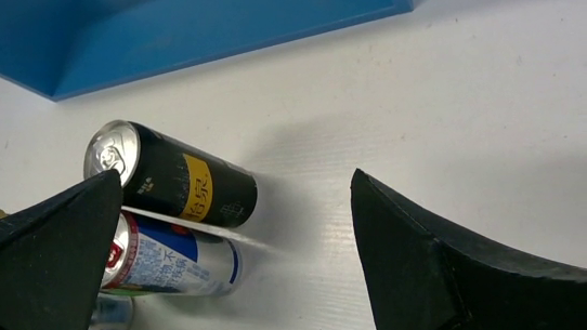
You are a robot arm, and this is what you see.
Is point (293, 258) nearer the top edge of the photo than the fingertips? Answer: No.
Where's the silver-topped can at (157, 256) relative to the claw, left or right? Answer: Left.
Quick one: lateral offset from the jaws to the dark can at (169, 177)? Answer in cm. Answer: 4.9 centimeters left.
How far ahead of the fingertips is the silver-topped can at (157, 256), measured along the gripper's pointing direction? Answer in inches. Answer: About 1.4 inches.
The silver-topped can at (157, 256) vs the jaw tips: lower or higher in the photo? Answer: Lower.
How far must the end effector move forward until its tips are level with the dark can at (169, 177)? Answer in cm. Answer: About 7.7 centimeters.
